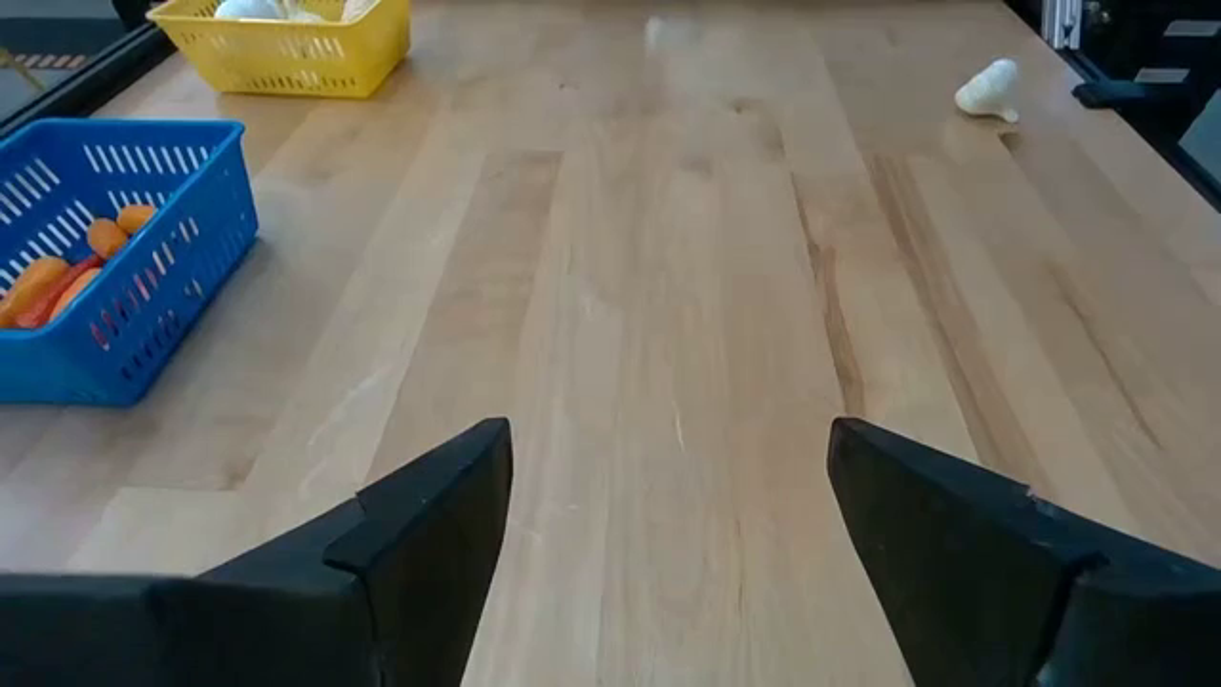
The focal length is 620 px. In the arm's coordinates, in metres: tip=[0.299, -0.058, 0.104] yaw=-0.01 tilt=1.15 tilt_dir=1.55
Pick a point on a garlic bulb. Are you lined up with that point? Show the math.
Garlic bulb: at (985, 94)
Going straight down, the gripper lands at: (645, 674)
Gap right in the picture ≈ 0.237 m
Gap up in the picture ≈ 0.344 m
Picture right, in the arm's axes = (cos(yaw), sin(yaw)) = (cos(-0.01), sin(-0.01)) = (1.000, -0.010)
Picture up, in the arm's axes = (-sin(yaw), cos(yaw)) = (0.010, 1.000)
Move = gap right × picture right + gap up × picture up = 0.237 × (1.000, -0.010) + 0.344 × (0.010, 1.000) = (0.240, 0.342) m
New position = tip + move = (0.299, -0.058) + (0.240, 0.342) = (0.539, 0.284) m
Length of the move = √(0.240² + 0.342²) = 0.418 m
Lined up (within 0.02 m)? 0.418 ≥ 0.02, so no
